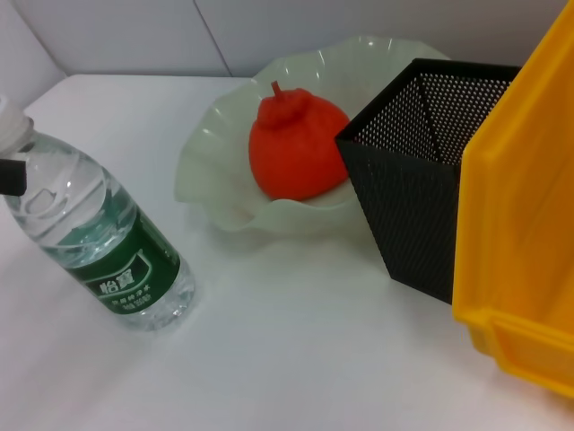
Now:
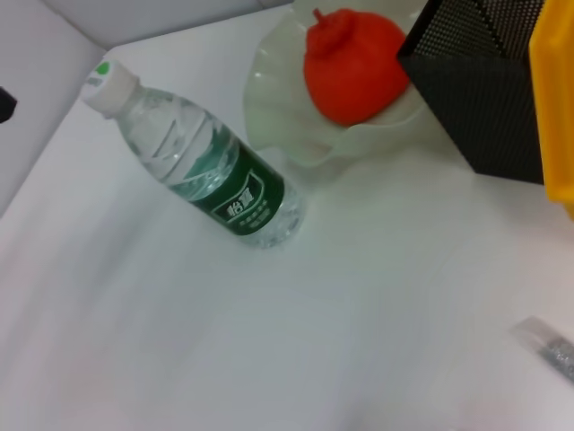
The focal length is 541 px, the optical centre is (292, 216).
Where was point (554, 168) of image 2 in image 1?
[465, 286]
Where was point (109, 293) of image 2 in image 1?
out of view
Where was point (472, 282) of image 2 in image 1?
[362, 392]
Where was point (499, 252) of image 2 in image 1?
[396, 366]
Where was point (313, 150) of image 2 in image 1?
[237, 216]
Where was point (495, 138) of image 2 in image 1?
[415, 246]
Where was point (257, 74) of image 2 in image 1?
[205, 131]
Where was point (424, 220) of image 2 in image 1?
[330, 315]
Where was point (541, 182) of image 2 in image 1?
[450, 300]
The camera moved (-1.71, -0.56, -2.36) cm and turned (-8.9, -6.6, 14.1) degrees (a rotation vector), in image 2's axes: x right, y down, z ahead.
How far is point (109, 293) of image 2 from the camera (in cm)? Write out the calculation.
Same point in image 1: out of view, so can't triangulate
Estimated depth ≈ 53.8 cm
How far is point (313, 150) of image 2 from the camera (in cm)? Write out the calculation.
Same point in image 1: (237, 216)
Lens distortion: small
With the camera's turn undone = (237, 216) rotated by (8.9, 6.6, -14.1) degrees = (290, 138)
Parallax in x = 290 - 313 = -23 px
Pixels from centre = 290 - 292 = -2 px
Depth = (focal length · move right - pixels from centre · move ahead) / parallax = (541 · (-1.71) - (-2) · (-2.36)) / (-23) = (-925.11 - 4.72) / (-23) = -929.83 / (-23) = 40.4 cm
